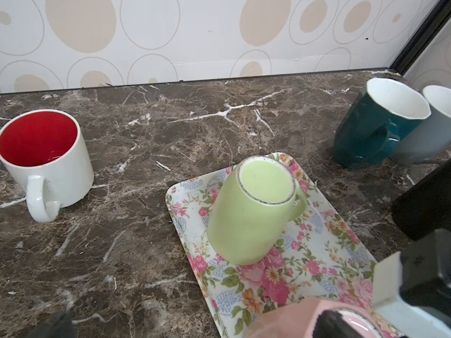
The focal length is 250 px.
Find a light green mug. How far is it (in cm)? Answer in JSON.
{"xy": [260, 200], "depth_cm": 22.0}
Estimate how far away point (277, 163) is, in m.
0.245
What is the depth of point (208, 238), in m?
0.304
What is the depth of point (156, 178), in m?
0.354
